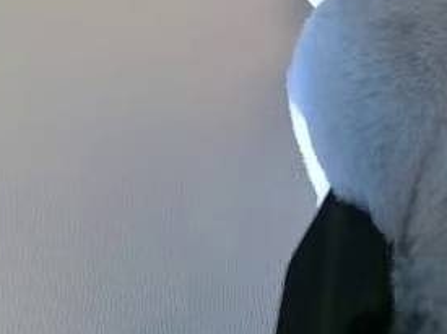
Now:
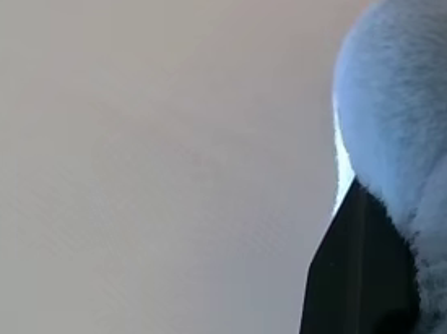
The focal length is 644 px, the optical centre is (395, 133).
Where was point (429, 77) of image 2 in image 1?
moved
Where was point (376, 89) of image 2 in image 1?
moved
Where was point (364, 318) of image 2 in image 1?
on the gripper
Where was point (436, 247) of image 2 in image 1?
moved
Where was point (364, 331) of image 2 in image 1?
on the gripper
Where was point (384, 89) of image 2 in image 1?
moved
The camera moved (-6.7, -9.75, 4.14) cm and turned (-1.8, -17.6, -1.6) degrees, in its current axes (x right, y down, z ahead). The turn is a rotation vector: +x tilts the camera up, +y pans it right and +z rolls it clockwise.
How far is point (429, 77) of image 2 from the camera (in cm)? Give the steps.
In image 1: it moved, so can't triangulate
Estimated depth ~ 9.0 cm
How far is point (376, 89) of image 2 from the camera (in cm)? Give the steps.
In image 1: it moved, so can't triangulate
Estimated depth ~ 9.3 cm
